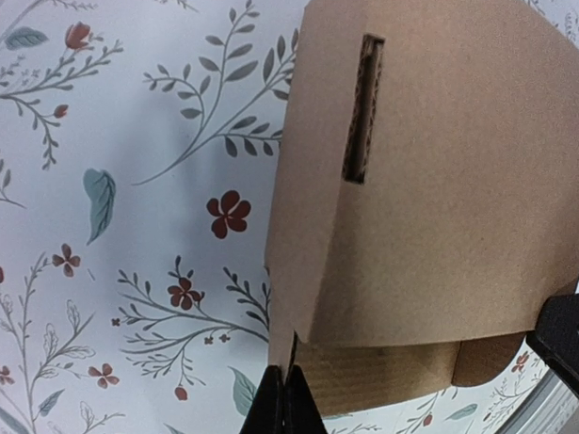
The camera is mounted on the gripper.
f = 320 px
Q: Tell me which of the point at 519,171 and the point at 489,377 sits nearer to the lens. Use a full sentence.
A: Comparing the point at 519,171 with the point at 489,377, the nearer to the camera is the point at 519,171.
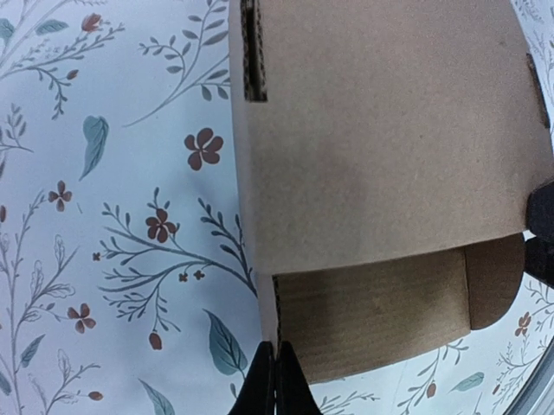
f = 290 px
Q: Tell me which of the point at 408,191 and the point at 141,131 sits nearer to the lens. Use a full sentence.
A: Comparing the point at 408,191 with the point at 141,131, the nearer to the camera is the point at 408,191.
